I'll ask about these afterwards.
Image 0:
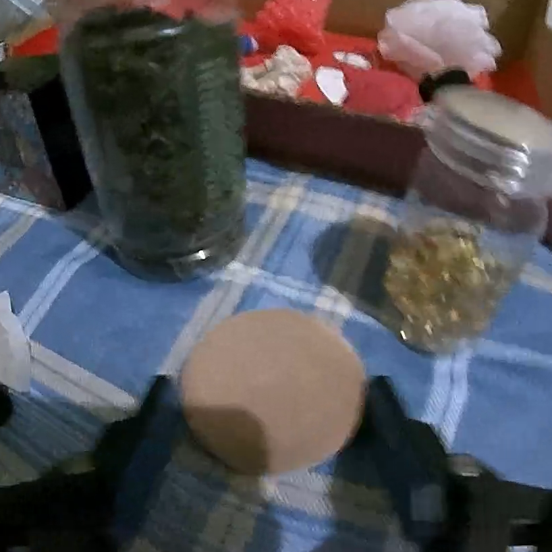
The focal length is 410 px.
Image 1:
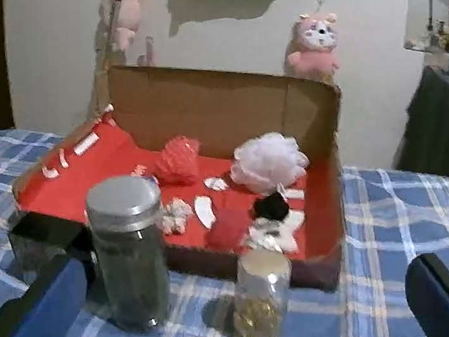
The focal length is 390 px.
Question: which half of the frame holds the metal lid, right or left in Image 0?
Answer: right

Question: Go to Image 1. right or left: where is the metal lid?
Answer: left

